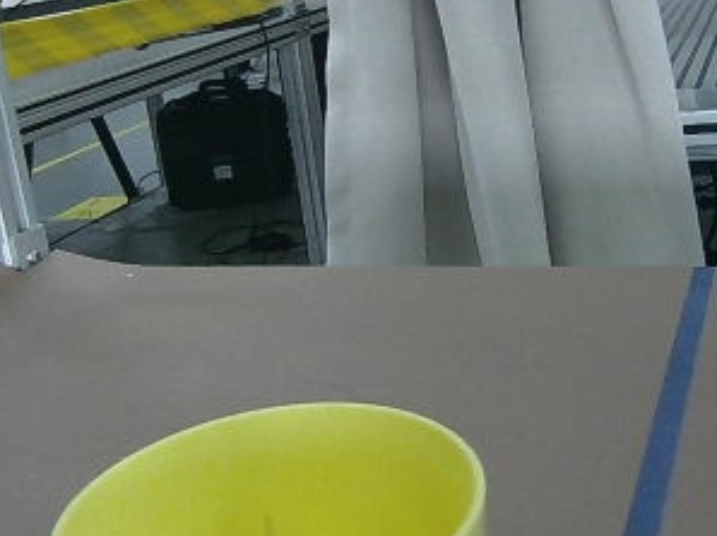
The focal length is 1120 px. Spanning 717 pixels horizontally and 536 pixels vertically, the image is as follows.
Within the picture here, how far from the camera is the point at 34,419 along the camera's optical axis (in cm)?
47.4

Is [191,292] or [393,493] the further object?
[191,292]

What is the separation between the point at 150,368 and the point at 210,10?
5.621 feet

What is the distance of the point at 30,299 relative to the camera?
2.036ft

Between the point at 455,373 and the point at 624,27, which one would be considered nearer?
the point at 455,373

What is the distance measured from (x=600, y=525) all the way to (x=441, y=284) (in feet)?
0.76

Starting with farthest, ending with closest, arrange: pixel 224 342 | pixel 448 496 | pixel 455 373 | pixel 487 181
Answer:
pixel 487 181
pixel 224 342
pixel 455 373
pixel 448 496

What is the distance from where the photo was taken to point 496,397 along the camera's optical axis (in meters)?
0.43

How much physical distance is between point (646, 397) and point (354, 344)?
0.456 ft

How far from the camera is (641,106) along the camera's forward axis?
1.02m

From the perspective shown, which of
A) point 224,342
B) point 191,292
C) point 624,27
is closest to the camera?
point 224,342

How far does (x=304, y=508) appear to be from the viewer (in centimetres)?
23.5

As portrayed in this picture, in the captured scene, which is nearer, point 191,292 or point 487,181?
point 191,292

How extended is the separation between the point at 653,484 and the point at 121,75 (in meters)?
1.55

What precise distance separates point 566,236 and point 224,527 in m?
0.89

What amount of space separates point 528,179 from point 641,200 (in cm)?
10.8

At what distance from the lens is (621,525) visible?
34.0 centimetres

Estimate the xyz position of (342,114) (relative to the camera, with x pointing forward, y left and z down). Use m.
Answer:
(1.118, 0.016, -0.155)

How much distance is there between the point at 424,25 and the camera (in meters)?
1.09

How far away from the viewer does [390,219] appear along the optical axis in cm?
113.4

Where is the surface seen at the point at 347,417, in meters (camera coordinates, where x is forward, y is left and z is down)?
(0.228, 0.002, 0.030)

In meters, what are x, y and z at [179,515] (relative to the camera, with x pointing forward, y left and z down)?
(0.225, 0.035, 0.048)

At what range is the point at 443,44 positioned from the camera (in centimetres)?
108.3
